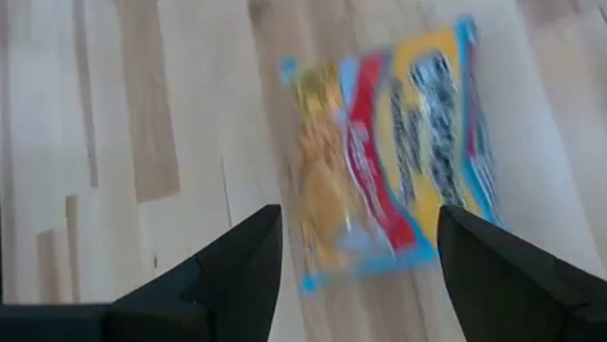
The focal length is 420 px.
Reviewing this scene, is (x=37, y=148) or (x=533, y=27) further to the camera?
(x=37, y=148)

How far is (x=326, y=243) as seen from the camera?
274 millimetres

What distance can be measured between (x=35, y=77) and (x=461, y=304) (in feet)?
1.556

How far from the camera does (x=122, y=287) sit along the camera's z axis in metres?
0.354

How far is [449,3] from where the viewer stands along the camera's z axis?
0.820 feet

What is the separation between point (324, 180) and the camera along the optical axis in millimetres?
264

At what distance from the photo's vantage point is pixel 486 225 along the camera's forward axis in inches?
3.54

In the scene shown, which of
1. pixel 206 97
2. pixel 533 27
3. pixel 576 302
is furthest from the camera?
pixel 206 97

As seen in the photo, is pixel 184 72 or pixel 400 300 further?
pixel 184 72

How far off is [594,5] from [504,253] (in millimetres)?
213

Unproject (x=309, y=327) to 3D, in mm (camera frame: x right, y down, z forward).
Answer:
(4, 102, 277)

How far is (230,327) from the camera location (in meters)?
0.069

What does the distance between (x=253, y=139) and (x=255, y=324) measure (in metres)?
0.232

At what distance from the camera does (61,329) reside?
0.118 feet

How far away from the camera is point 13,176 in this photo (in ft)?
1.414

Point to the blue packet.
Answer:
[390, 157]

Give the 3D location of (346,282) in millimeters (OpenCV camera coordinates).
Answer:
(28, 71, 268)

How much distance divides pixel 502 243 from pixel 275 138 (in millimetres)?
230
